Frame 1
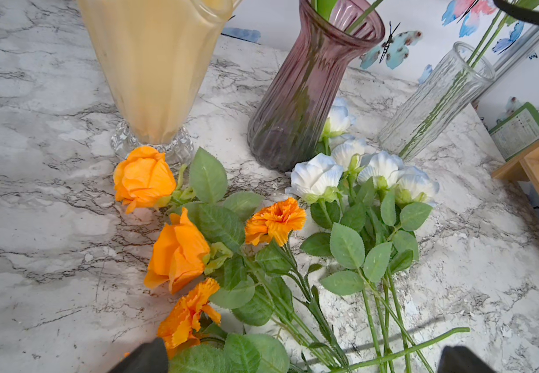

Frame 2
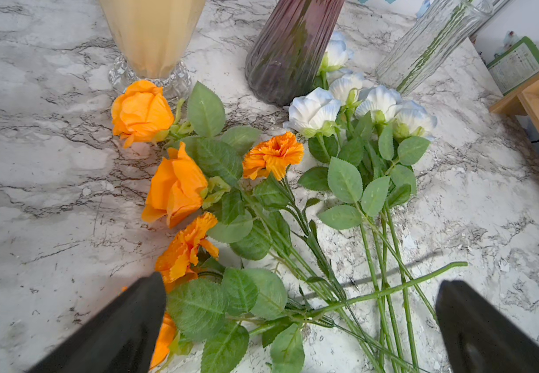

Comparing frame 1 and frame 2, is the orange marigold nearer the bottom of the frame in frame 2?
no
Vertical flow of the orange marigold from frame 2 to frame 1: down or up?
down
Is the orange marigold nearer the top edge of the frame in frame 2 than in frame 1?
yes
